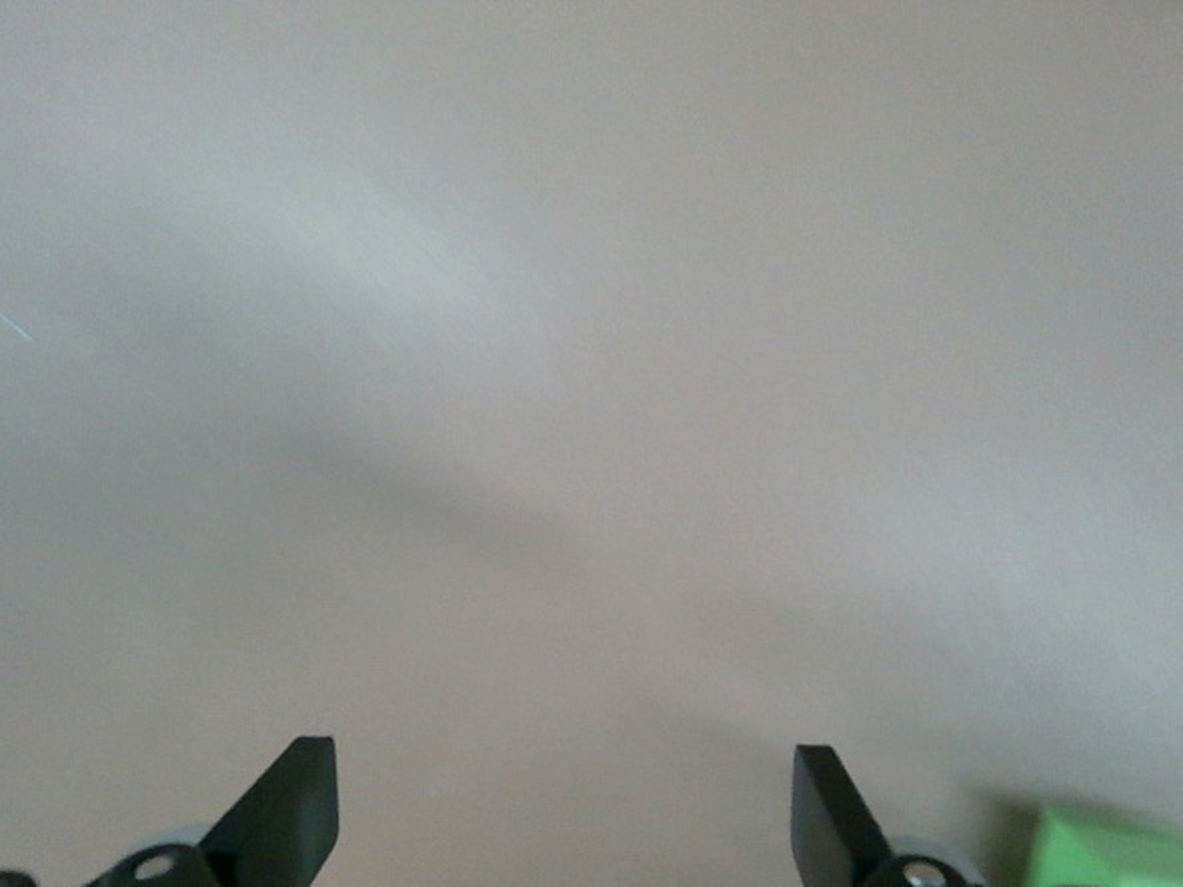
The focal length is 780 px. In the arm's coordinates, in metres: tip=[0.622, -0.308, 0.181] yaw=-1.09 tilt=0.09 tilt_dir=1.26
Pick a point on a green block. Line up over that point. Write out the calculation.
Green block: at (1143, 861)
Going straight down, the gripper lands at: (619, 618)
Error right in the image: about 0.200 m
Error up in the image: about -0.086 m
Image right, in the arm's axes = (cos(yaw), sin(yaw)) = (cos(-1.09), sin(-1.09)) = (0.462, -0.887)
Image up, in the arm's axes = (-sin(yaw), cos(yaw)) = (0.887, 0.462)
Move = error right * image right + error up * image up = 0.200 * (0.462, -0.887) + (-0.086) * (0.887, 0.462) = (0.016, -0.217) m
Target = tip + move = (0.622, -0.308) + (0.016, -0.217) = (0.638, -0.525) m
Length of the move = sqrt(0.016^2 + (-0.217)^2) = 0.218 m
Already lined up (within 0.02 m)? 0.218 >= 0.02, so no
